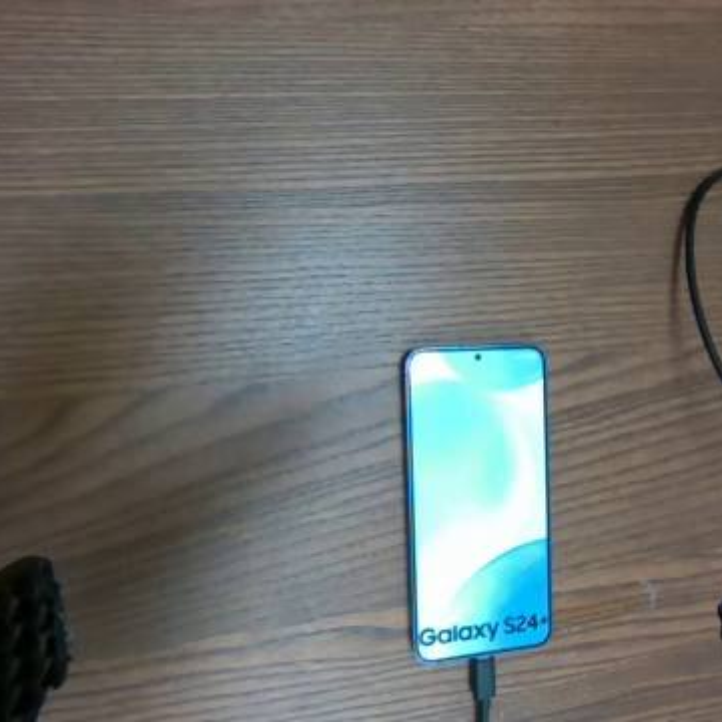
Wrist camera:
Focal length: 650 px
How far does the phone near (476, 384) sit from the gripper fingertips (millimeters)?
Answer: 240 millimeters
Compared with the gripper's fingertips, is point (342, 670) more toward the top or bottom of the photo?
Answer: bottom
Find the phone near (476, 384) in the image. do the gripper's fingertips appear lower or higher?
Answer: lower
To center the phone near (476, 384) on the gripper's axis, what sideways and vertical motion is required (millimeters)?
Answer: right: 50 millimeters; down: 82 millimeters
